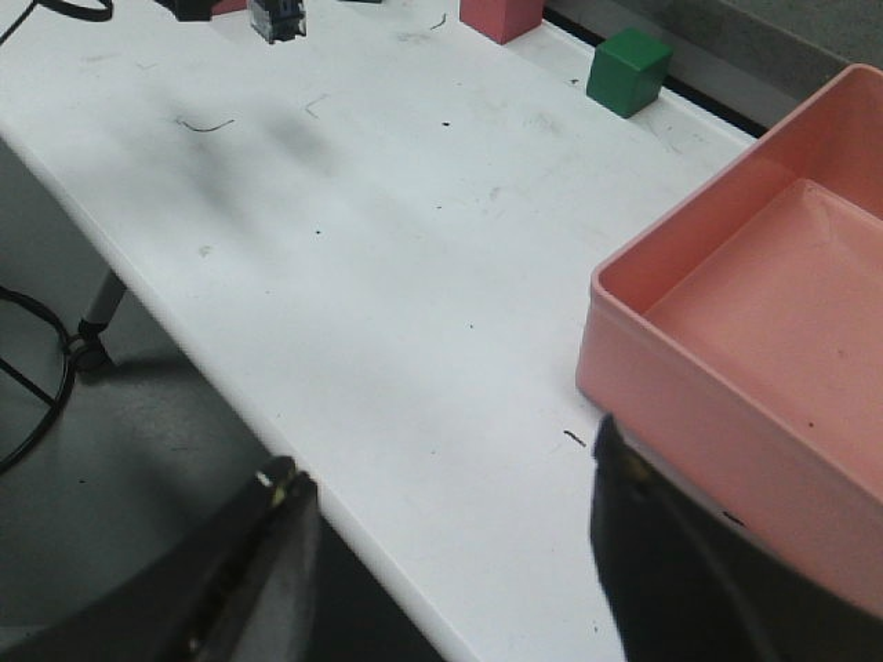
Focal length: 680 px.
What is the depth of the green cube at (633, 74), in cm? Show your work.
Physical size ~ 6.5 cm
Endpoints: (595, 56), (660, 88)
Size in pixels = sqrt((660 - 595)**2 + (88 - 56)**2) = 72 px
Depth = focal length * physical size / size in pixels = 680 * 6.5 / 72 = 61.4 cm
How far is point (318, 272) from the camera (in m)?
0.484
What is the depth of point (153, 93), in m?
0.594
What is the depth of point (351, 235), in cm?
50.8
